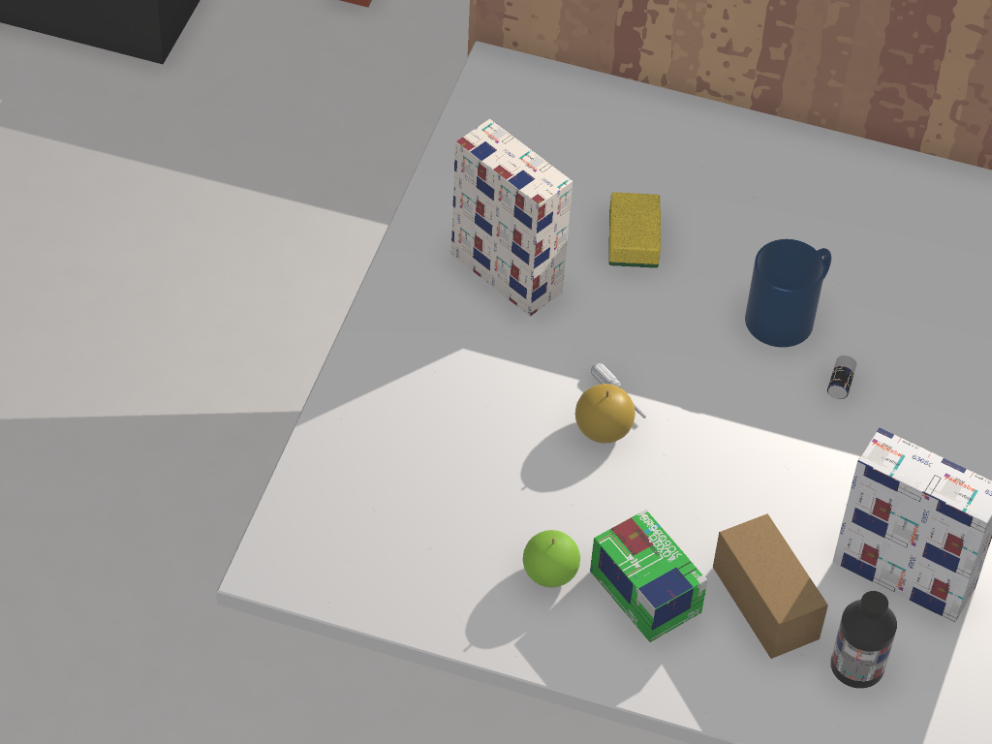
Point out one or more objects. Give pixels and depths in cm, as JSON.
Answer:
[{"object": "battery", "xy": [842, 377], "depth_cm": 312.7}, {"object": "sponge", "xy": [635, 230], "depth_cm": 325.3}]

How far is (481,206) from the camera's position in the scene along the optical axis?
3141mm

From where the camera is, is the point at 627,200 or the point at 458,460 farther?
the point at 627,200

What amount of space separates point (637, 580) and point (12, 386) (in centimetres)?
162.0

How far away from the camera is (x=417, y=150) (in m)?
4.539

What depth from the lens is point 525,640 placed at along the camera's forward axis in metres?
2.900

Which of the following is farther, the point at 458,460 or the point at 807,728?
the point at 458,460

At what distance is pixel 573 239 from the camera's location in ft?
10.783

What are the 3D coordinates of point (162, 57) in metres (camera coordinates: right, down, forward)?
(-0.604, -0.569, 4.631)

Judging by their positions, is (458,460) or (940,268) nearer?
(458,460)

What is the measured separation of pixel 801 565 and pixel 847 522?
0.076 metres

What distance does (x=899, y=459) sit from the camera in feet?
9.301

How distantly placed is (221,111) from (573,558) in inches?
74.44

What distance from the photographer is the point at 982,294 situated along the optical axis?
10.681 feet

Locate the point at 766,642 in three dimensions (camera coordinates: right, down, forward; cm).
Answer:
(30.6, 30.6, 289.2)

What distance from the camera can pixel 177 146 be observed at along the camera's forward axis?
4.522 meters

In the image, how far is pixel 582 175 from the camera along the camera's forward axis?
3358mm

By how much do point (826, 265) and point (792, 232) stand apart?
0.123m
